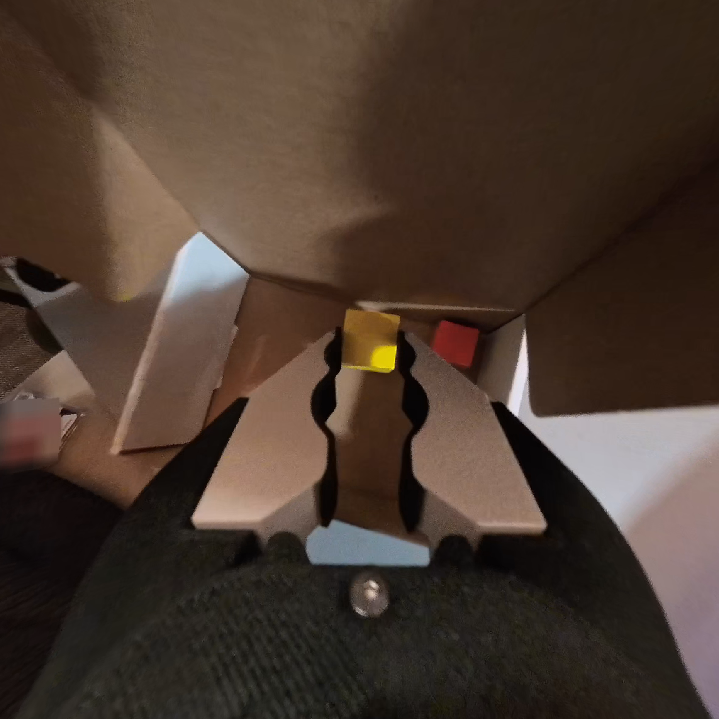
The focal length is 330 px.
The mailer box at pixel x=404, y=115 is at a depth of 6.5 cm.
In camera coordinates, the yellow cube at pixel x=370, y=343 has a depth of 13.9 cm.
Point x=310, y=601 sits 4.9 cm from the camera.
